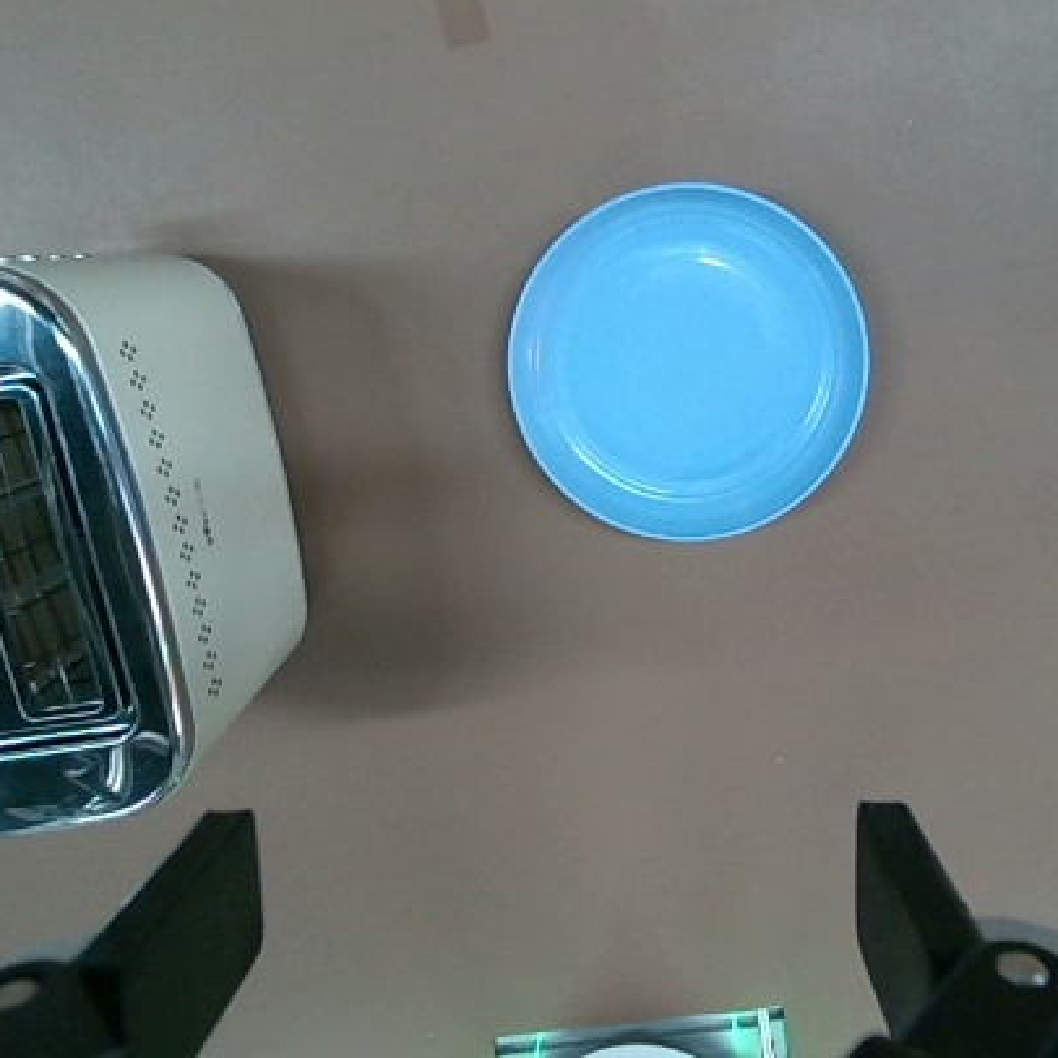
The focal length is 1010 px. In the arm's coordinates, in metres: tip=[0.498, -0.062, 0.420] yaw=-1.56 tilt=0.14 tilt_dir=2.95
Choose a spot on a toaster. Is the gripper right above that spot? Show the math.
Toaster: at (50, 525)
Where the gripper would land: (630, 388)
Gap right in the image ≈ -0.249 m
Gap up in the image ≈ -0.029 m
Image right, in the arm's axes = (cos(yaw), sin(yaw)) = (cos(-1.56), sin(-1.56)) = (0.011, -1.000)
Image up, in the arm's axes = (-sin(yaw), cos(yaw)) = (1.000, 0.011)
Move = gap right · image right + gap up · image up = -0.249 · (0.011, -1.000) + (-0.029) · (1.000, 0.011) = (-0.032, 0.249) m
Goal = tip + move = (0.498, -0.062) + (-0.032, 0.249) = (0.466, 0.187) m
Distance to move = √((-0.032)² + 0.249²) = 0.251 m
Lined up (within 0.02 m)? 0.251 ≥ 0.02, so no
